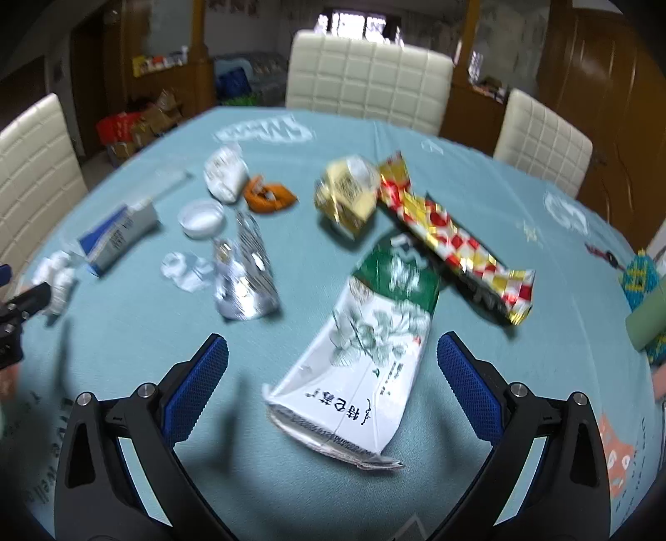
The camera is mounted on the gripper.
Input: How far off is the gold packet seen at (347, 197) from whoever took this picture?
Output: The gold packet seen at (347, 197) lies at roughly 201 millimeters from the camera.
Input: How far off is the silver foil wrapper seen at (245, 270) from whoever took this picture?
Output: The silver foil wrapper seen at (245, 270) lies at roughly 161 millimeters from the camera.
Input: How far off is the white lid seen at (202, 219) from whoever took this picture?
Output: The white lid seen at (202, 219) lies at roughly 203 millimeters from the camera.
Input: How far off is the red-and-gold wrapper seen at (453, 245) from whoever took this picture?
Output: The red-and-gold wrapper seen at (453, 245) lies at roughly 206 millimeters from the camera.
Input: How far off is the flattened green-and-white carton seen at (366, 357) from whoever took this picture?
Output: The flattened green-and-white carton seen at (366, 357) lies at roughly 110 millimeters from the camera.
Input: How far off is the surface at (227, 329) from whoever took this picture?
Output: The surface at (227, 329) lies at roughly 147 millimeters from the camera.
